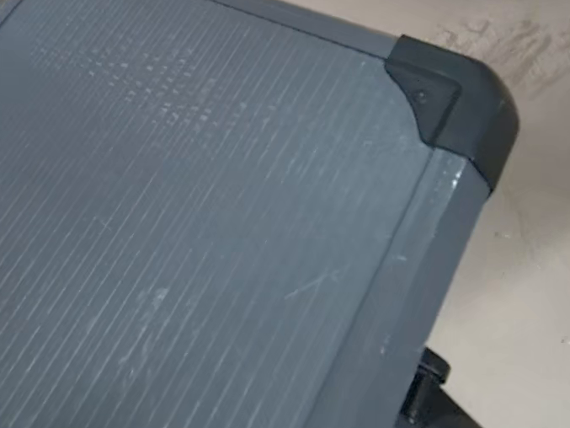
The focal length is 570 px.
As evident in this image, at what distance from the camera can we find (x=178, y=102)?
0.21 metres

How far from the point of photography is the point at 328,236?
19.2 centimetres

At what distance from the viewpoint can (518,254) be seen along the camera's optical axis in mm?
307

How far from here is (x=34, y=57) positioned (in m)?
0.21

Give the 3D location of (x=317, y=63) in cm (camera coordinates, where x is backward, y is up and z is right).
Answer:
(-22.4, 5.2, 0.9)

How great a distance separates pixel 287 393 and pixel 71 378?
6.4 centimetres

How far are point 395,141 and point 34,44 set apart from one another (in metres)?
0.14

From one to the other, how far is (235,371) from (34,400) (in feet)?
0.20

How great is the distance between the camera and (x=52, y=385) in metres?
0.16

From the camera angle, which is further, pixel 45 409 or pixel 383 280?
pixel 383 280

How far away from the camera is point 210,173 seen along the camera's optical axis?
198mm

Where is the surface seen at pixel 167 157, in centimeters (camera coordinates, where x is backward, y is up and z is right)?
(-19.9, 1.9, -4.3)

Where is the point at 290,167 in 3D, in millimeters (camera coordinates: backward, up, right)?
(-203, 15, 0)

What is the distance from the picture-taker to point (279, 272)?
18.4 centimetres

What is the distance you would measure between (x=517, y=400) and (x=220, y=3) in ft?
0.67

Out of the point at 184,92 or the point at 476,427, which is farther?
the point at 476,427

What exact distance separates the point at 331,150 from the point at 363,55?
0.139 ft

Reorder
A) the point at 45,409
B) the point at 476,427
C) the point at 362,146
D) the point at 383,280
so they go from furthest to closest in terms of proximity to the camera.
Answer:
the point at 476,427
the point at 362,146
the point at 383,280
the point at 45,409

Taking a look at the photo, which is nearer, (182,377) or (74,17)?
(182,377)

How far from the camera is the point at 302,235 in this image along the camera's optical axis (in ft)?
0.63

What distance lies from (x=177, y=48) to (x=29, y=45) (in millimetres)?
61

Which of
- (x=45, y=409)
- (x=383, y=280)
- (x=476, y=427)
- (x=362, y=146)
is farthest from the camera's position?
(x=476, y=427)

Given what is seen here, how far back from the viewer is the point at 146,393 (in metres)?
0.16
